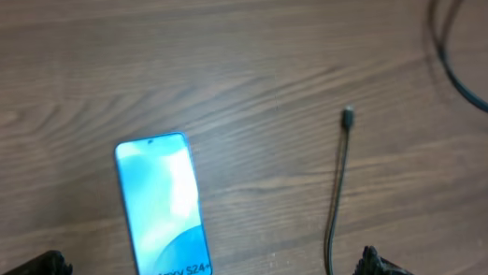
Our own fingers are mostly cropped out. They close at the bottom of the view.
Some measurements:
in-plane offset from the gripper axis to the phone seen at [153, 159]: 64 mm left; 67 mm down
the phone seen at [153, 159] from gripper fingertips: 234 mm
